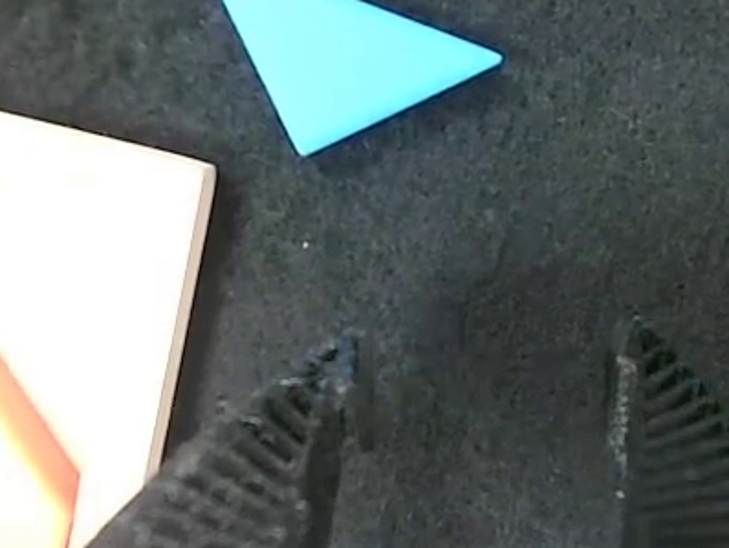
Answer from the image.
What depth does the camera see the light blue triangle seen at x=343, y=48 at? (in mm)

124mm.

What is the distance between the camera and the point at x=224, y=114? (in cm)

14cm.

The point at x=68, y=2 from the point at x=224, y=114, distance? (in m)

0.03m.

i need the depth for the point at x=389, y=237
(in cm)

14cm.

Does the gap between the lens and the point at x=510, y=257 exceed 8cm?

Yes.

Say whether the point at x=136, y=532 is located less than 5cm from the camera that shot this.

No.

